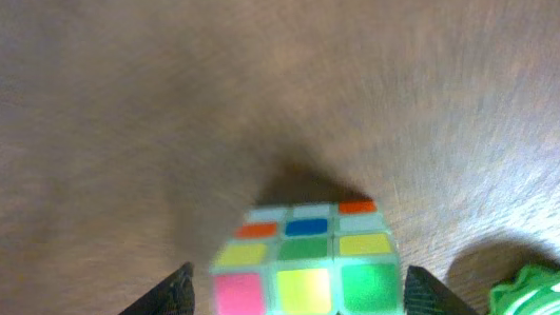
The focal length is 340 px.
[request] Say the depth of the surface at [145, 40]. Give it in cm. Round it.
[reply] 15 centimeters.
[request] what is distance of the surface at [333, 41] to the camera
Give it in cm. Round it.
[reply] 14 centimeters.
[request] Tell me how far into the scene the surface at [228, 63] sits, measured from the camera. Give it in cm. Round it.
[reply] 15 centimeters.
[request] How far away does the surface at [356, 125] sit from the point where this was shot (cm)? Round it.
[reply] 14 centimeters.
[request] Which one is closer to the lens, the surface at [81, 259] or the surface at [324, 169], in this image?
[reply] The surface at [324, 169].
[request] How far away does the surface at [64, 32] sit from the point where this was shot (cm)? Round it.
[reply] 16 centimeters.
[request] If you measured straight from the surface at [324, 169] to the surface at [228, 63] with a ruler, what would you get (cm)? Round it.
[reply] 6 centimeters.
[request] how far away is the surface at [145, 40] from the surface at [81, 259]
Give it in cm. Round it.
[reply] 11 centimeters.
